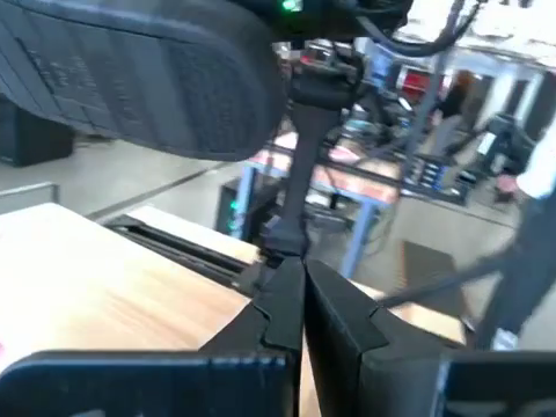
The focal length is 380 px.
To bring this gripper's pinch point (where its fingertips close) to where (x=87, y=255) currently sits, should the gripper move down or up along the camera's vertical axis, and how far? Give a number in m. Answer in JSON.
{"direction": "down", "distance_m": 0.040}

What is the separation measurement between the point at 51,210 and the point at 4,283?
195mm

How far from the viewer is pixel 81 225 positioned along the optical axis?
546mm

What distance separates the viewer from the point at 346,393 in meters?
0.065

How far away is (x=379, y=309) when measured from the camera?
0.239 ft

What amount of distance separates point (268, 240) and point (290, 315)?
1.100 ft

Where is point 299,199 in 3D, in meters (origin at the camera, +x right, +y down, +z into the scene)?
(0.022, -0.009, 0.388)

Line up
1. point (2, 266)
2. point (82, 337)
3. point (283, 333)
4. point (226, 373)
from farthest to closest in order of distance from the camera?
point (2, 266), point (82, 337), point (283, 333), point (226, 373)

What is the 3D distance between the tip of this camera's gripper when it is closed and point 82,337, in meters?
0.329

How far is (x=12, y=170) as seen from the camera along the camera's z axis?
3022 millimetres

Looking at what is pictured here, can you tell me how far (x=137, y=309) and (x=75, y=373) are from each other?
0.407 metres

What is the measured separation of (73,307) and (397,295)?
455 millimetres

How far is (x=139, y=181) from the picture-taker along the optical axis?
11.213 feet

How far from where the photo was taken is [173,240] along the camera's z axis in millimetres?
718

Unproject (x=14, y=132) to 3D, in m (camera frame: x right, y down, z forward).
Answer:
(-2.173, -0.625, 3.051)

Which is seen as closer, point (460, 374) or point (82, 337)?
point (460, 374)

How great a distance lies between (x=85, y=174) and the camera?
3.318 meters

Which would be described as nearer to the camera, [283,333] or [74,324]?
[283,333]

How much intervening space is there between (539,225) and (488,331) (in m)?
0.180

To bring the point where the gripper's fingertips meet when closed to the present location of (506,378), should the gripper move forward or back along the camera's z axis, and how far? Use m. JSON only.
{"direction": "back", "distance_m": 0.074}

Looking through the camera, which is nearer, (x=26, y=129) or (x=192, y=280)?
(x=192, y=280)

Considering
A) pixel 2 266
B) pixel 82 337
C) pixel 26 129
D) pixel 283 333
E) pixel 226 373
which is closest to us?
pixel 226 373

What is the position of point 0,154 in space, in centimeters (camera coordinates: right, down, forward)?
(-238.7, -46.3, 317.9)

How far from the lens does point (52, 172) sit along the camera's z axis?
3171 millimetres

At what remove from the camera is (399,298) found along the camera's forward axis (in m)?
0.590

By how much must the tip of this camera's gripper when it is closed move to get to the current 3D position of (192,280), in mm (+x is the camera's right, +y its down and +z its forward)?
(-118, 72, 368)

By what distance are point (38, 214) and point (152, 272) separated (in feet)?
0.716
